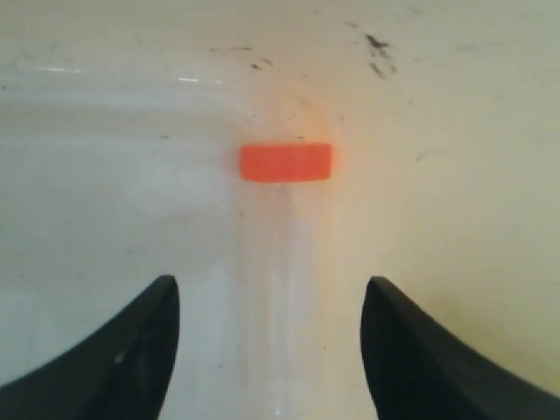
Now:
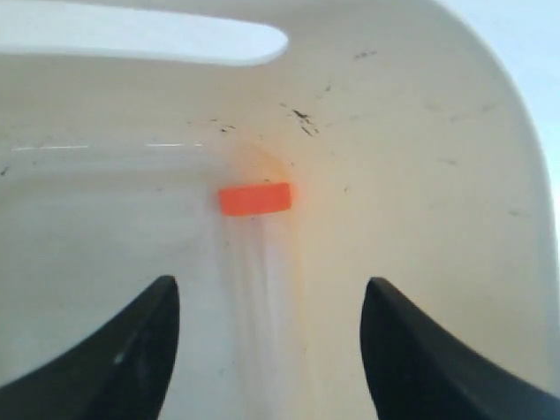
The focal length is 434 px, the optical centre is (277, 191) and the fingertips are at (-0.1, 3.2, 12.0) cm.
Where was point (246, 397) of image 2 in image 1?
[244, 397]
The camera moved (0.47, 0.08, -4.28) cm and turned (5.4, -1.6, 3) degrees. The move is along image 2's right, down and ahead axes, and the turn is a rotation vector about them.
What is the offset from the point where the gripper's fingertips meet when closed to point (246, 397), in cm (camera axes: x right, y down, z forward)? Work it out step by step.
Same point in image 1: (244, 397)
Lens distortion: small
Without the rotation = (244, 397) rotated by (-5.4, 1.6, -3) degrees = (267, 450)
Parallax in y = 450 − 397 = 53 px
Pixels from centre = 450 − 191 = 259 px
Depth = (focal length × move down − pixels from centre × move ahead) ÷ parallax = (434 × 0.08 − 259 × (-4.28)) ÷ 53 = (34.72 − (-1108.52)) ÷ 53 = 1143.24 ÷ 53 = 21.6 cm
Right of the camera = (x − centre x) × depth ÷ focal length = (246 − 277) × 21.6 ÷ 434 = -1.5 cm
Down from the camera = (y − centre y) × depth ÷ focal length = (397 − 191) × 21.6 ÷ 434 = 10.3 cm
From the fingertips = (right, down, depth) − fingertips = (-1.5, 10.3, 21.6) − (-0.1, 3.2, 12.0) = (-1.4, 7.1, 9.6) cm
Between the fingers? no
